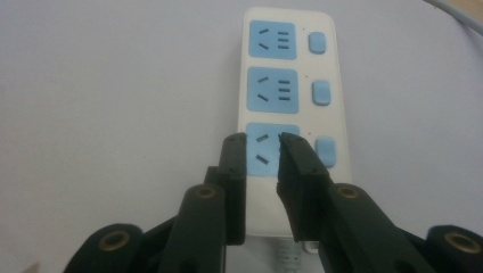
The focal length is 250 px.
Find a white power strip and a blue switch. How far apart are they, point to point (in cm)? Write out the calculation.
White power strip: at (291, 90), depth: about 16.5 cm
Blue switch: at (317, 36), depth: about 18.1 cm
Offset in the image plane: about 4.8 cm
Depth offset = 18.1 - 16.5 = 1.6 cm
Total distance = sqrt(offset in the image plane^2 + depth offset^2) = sqrt(4.8^2 + 1.6^2) = 5.1 cm
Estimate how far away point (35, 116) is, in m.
0.180
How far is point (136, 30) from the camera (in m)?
0.211
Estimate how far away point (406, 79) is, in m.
0.211
